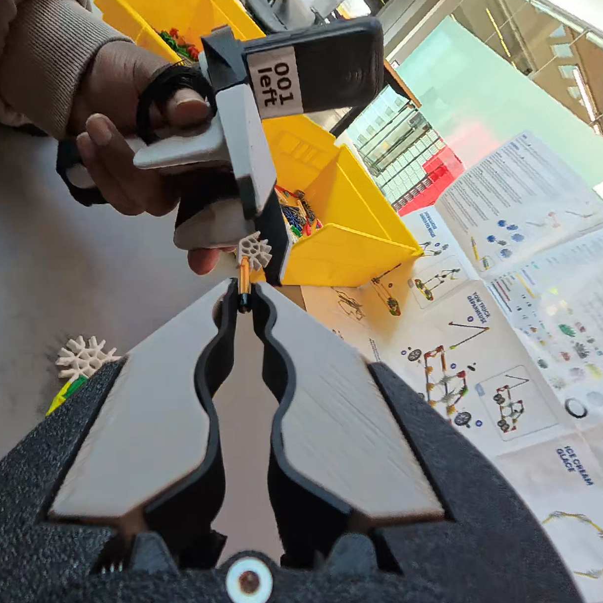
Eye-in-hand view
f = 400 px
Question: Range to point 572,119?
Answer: Looks like 434.4 centimeters.

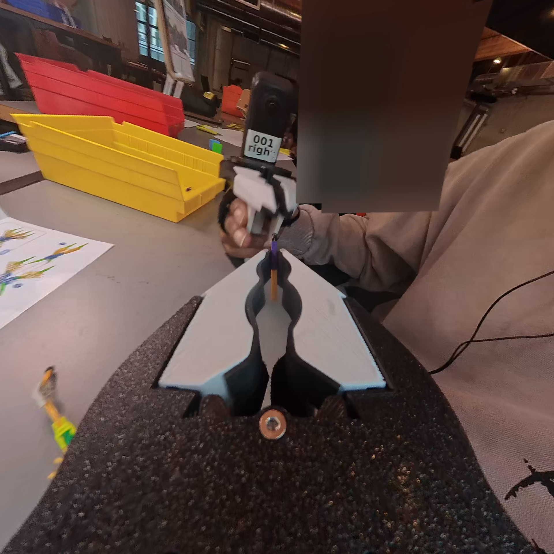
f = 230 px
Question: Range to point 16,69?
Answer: Looks like 201.9 centimeters.

